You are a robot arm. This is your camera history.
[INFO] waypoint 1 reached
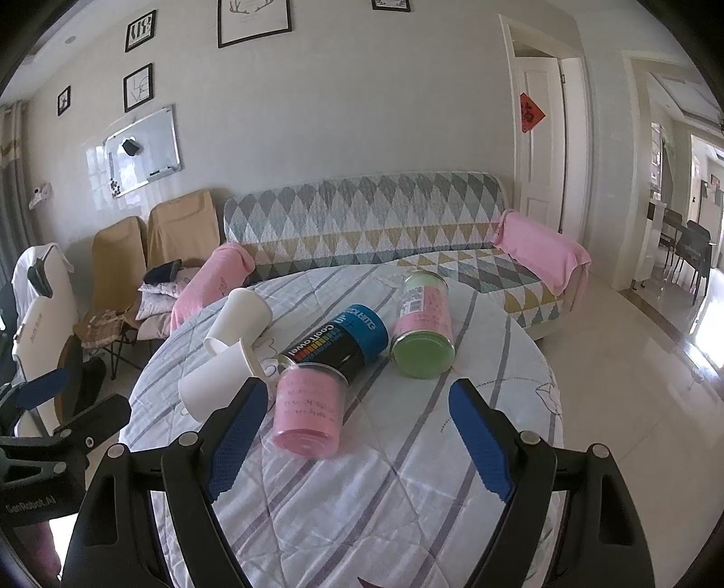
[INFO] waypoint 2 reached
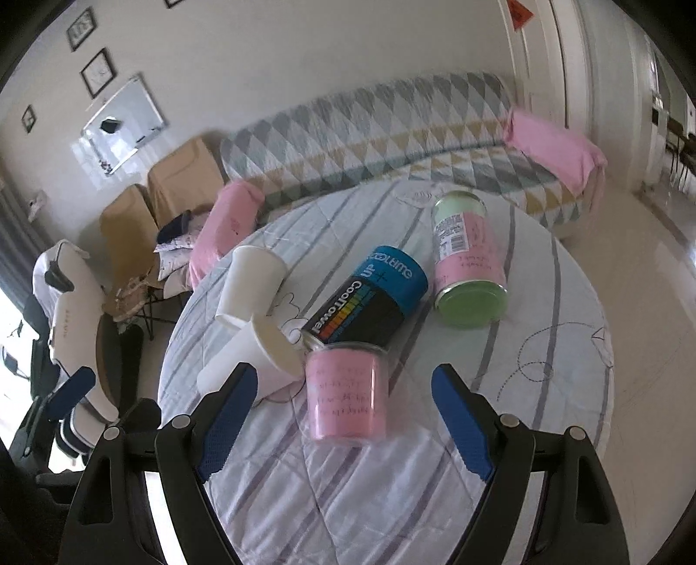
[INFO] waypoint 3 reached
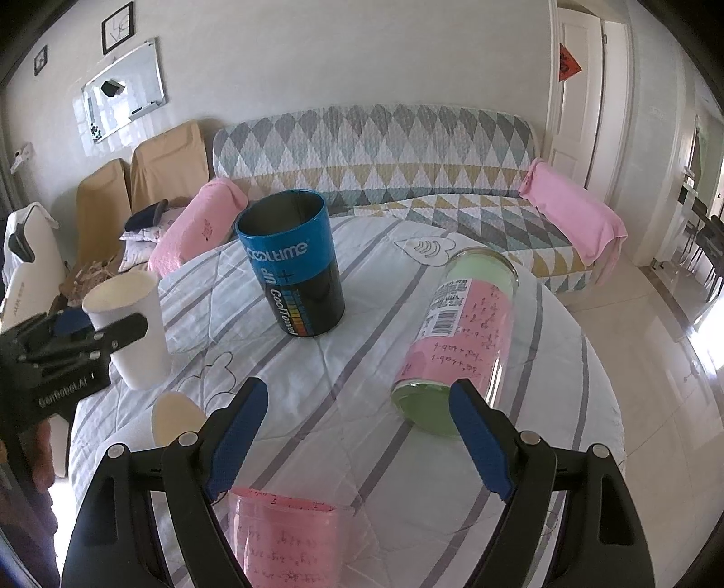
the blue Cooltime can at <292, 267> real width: 6 cm
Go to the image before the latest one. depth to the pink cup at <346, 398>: 17 cm
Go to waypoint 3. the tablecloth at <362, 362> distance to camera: 21 cm
